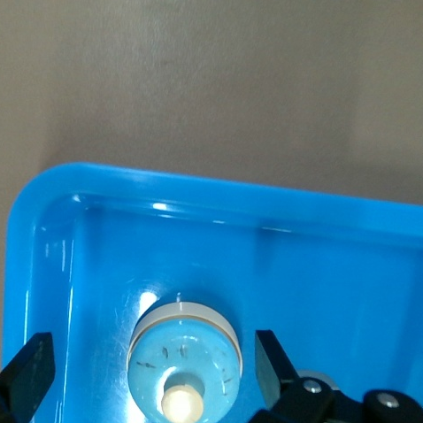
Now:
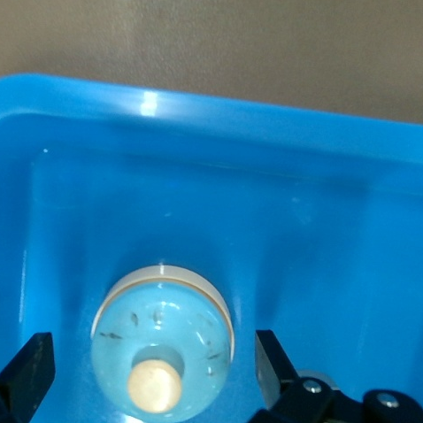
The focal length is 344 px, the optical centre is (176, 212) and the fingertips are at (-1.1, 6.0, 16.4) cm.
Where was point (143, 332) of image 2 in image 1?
[172, 362]
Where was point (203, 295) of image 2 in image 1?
[216, 327]
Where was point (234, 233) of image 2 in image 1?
[240, 274]
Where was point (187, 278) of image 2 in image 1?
[202, 313]
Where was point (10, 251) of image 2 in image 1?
[60, 291]
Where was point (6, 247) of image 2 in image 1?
[57, 288]
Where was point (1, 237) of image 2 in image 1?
[54, 282]
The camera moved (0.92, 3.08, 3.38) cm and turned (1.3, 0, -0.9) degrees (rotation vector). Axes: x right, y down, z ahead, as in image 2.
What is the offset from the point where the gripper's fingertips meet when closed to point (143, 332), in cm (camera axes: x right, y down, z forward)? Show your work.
Same point in image 1: (172, 362)
Lens distortion: small
Corrected for the turn = (172, 362) rotated by (-1.3, 0, 0.9) degrees = (170, 371)
Shift in y = 371 − 332 = 39 px
Pixels from centre = 371 − 212 = 159 px
Depth = (focal length × move down − pixels from centre × move ahead) / shift = (344 × 3.08 − 159 × 3.38) / 39 = (1059.52 − 537.42) / 39 = 522.1 / 39 = 13.4 cm
Right of the camera = (x − centre x) × depth / focal length = (143 − 176) × 13.4 / 344 = -1.3 cm
Down from the camera = (y − centre y) × depth / focal length = (332 − 212) × 13.4 / 344 = 4.7 cm
From the fingertips = (right, down, depth) − fingertips = (-1.3, 4.7, 13.4) − (-1.1, 6.0, 16.4) = (-0.2, -1.3, -3.0) cm
Between the fingers? maybe
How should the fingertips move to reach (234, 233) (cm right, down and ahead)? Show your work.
Same point in image 1: (240, 274)
Lens distortion: small
Corrected for the turn = (240, 274) rotated by (-1.3, 0, 0.9) degrees = (239, 283)
Shift in y = 283 − 233 = 50 px
Pixels from centre = 283 − 212 = 71 px
Depth = (focal length × move down − pixels from centre × move ahead) / shift = (344 × 3.08 − 71 × 3.38) / 50 = (1059.52 − 239.98) / 50 = 819.54 / 50 = 16.4 cm
Right of the camera = (x − centre x) × depth / focal length = (234 − 176) × 16.4 / 344 = 2.8 cm
Down from the camera = (y − centre y) × depth / focal length = (233 − 212) × 16.4 / 344 = 1.0 cm
From the fingertips = (right, down, depth) − fingertips = (2.8, 1.0, 16.4) − (-1.1, 6.0, 16.4) = (3.9, -5.0, 0.0) cm
Between the fingers? no
